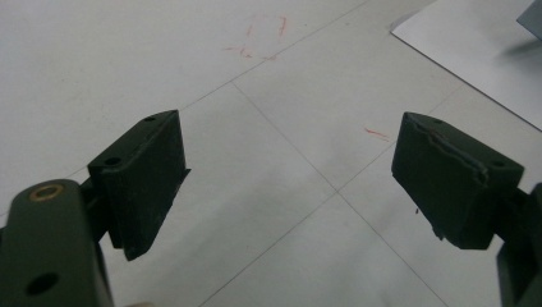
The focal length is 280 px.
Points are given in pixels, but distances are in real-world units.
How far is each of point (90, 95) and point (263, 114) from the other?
10.7 cm

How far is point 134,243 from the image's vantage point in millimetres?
75

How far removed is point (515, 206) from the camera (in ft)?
0.213

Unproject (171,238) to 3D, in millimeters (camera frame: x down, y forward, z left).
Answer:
(39, 128, 46)

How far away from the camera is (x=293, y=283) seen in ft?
0.390

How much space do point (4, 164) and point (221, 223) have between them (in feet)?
0.399

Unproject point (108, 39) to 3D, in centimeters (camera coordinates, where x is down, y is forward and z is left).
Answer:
(-7.9, 19.0, 11.3)

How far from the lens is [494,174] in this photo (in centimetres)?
6.5

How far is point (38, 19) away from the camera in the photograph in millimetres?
200

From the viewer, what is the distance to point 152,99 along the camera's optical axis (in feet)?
0.544

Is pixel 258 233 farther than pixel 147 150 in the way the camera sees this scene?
Yes

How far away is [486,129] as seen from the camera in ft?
0.499

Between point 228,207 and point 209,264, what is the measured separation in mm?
27

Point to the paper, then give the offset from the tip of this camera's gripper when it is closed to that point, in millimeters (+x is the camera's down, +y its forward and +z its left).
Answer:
[486, 51], offset (-61, 71, -135)

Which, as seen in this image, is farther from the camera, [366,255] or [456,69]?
[456,69]

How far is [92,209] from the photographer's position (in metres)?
0.068

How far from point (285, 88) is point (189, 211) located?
0.294 ft

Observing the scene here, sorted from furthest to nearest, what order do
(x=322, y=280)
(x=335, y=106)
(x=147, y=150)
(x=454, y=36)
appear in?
(x=454, y=36) → (x=335, y=106) → (x=322, y=280) → (x=147, y=150)
